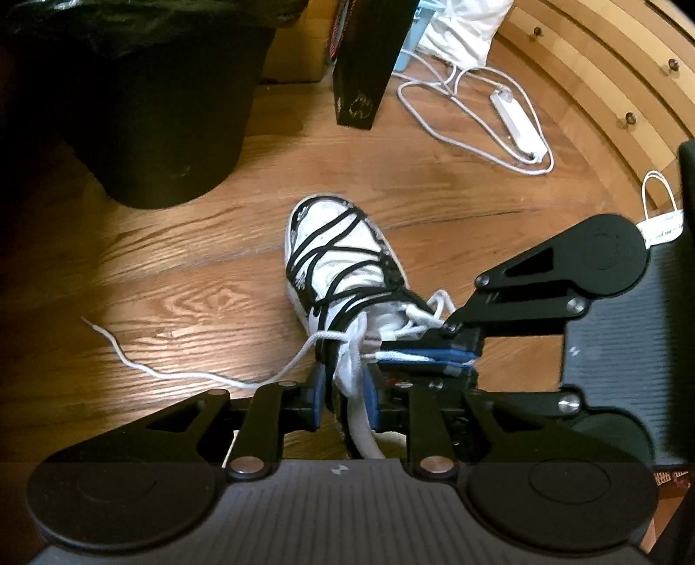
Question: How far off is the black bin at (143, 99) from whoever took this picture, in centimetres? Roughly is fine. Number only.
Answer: 17

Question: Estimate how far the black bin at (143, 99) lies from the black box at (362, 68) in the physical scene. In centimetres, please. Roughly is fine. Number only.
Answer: 27

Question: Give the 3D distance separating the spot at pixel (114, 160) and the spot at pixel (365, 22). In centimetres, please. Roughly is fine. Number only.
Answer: 30

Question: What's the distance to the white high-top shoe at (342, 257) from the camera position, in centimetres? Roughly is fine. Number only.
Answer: 25

